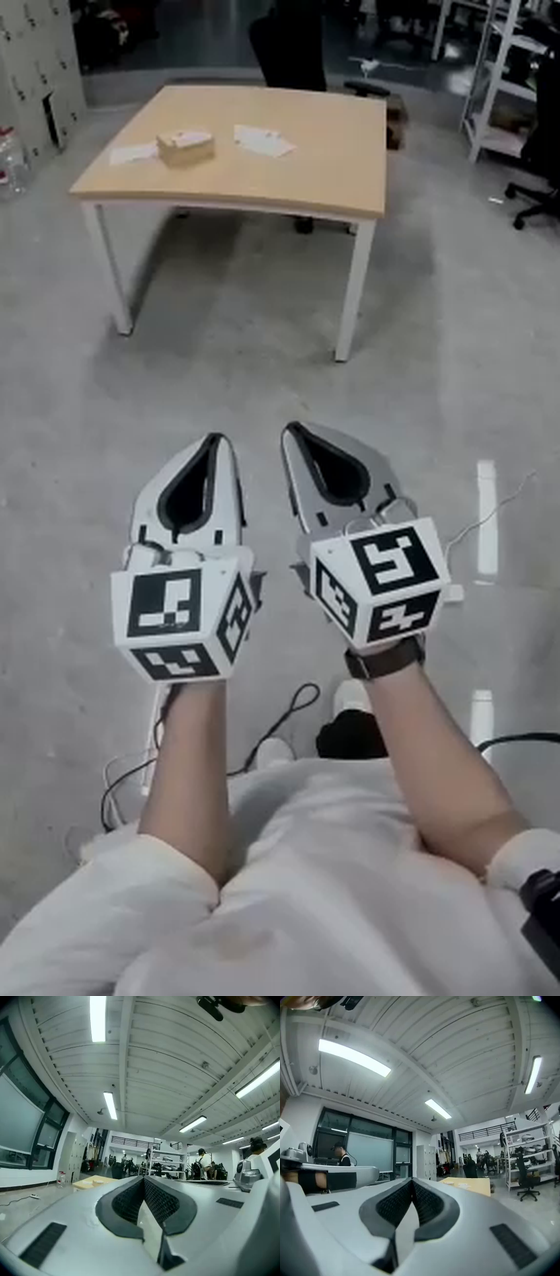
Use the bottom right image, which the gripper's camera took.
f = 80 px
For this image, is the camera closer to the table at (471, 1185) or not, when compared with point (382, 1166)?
Yep
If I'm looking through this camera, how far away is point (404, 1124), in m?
3.193 m
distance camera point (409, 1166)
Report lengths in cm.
351.8 cm
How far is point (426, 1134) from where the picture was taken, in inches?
168.8 in
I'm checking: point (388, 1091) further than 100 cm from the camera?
Yep
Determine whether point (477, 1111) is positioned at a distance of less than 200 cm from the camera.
Nope
